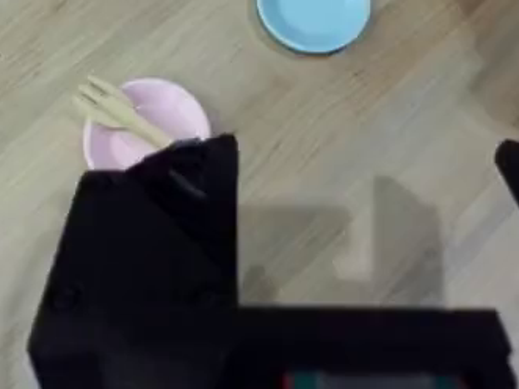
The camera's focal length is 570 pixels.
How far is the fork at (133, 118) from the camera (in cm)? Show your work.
Physical size: about 6.9 cm
Endpoints: (76, 89), (172, 138)
Size in pixels = sqrt((172 - 76)^2 + (138 - 89)^2) = 108 px
Distance = focal length * physical size / size in pixels = 570 * 6.9 / 108 = 36.4 cm
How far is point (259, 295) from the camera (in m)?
0.351
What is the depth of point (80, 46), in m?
0.382
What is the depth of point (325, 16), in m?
0.397
